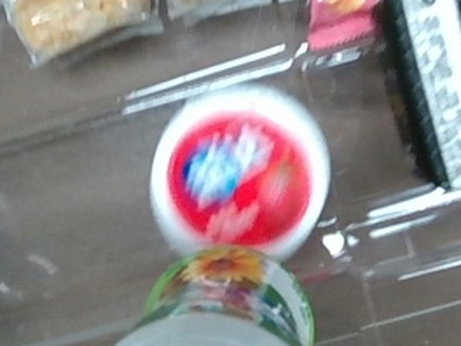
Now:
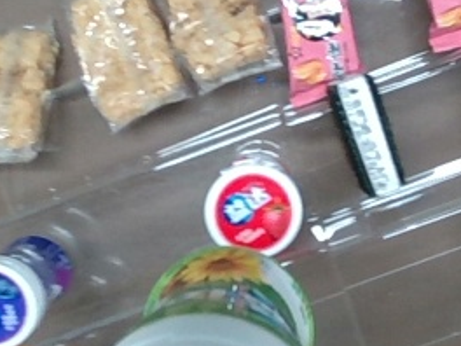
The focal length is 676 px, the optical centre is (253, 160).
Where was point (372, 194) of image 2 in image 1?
[444, 185]
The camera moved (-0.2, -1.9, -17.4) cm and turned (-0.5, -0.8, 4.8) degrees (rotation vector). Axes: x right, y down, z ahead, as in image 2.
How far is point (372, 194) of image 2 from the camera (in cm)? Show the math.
Same point in image 1: (444, 185)
Lens distortion: small
With the camera's turn undone = (444, 185) rotated by (0.5, 0.8, -4.8) degrees = (455, 163)
Disparity in x = 455 − 372 = 83 px
Pixels from centre = 455 − 253 = 202 px
Depth = (focal length × move right − pixels from centre × move ahead) ÷ disparity = (676 × (-0.2) − 202 × (-17.4)) ÷ 83 = (-135.2 − (-3514.8)) ÷ 83 = 3379.6 ÷ 83 = 40.7 cm
